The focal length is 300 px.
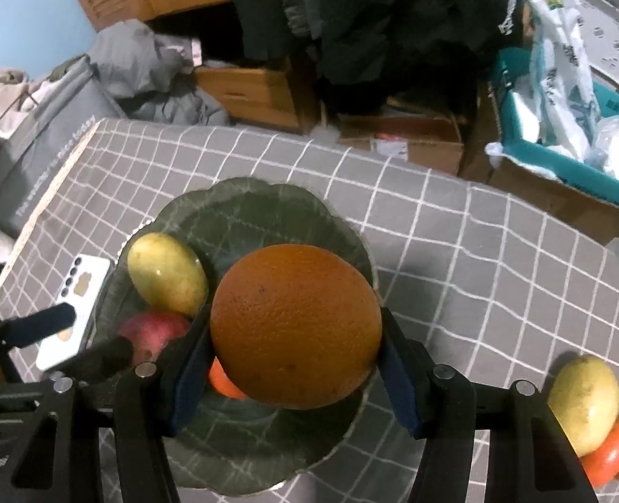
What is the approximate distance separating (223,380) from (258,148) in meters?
0.226

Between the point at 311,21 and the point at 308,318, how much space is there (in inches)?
18.67

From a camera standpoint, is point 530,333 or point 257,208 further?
point 257,208

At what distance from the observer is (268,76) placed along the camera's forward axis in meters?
0.630

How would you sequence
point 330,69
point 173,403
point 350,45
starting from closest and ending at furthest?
point 173,403, point 350,45, point 330,69

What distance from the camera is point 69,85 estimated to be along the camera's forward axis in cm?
32.2

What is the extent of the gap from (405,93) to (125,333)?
772 millimetres

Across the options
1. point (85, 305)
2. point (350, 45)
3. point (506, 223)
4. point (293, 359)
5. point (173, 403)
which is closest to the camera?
point (173, 403)

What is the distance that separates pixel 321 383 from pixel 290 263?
0.039 m

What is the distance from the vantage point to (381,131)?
2.042 ft

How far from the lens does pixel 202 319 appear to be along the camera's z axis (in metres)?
0.098

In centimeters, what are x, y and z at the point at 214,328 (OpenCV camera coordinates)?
(-3.1, 2.5, 9.2)

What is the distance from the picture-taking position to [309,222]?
22.2 centimetres

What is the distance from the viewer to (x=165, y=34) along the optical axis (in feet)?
2.068

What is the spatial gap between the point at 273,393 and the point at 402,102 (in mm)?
747

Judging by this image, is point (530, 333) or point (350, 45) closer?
point (530, 333)

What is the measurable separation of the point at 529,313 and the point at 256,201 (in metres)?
0.251

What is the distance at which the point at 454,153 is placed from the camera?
1.758ft

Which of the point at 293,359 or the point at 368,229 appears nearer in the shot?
the point at 293,359

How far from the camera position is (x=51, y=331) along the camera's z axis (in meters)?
0.138

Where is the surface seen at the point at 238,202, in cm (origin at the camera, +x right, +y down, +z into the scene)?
(-6.5, -4.5, 26.7)

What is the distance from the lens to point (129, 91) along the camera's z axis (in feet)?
1.825

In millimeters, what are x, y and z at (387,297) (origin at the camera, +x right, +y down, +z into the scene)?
(58, 34, 214)
